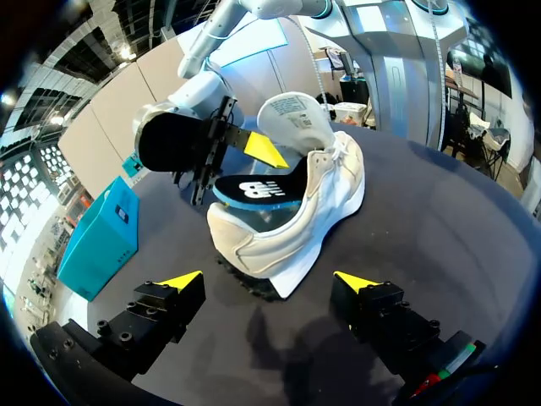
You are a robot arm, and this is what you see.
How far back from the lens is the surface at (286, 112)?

about 16.9 cm

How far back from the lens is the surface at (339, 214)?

about 21.4 cm

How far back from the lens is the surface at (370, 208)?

about 23.1 cm

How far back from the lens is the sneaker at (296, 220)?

about 15.8 cm

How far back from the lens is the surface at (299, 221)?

about 15.9 cm

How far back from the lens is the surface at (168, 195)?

about 49.4 cm

